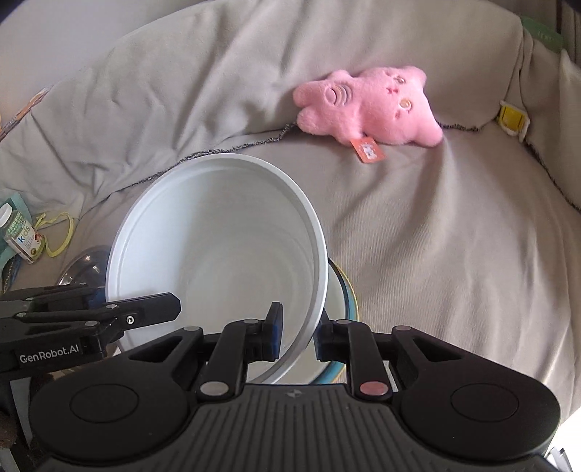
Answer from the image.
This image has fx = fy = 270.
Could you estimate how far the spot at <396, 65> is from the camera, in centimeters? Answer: Its depth is about 38.5 cm.
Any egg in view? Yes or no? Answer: No.
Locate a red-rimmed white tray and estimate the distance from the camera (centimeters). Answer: I can't spot any red-rimmed white tray.
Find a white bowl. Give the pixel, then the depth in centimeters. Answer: <218, 236>, 17.6 cm
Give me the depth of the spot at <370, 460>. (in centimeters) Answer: It's about 3.6 cm away.
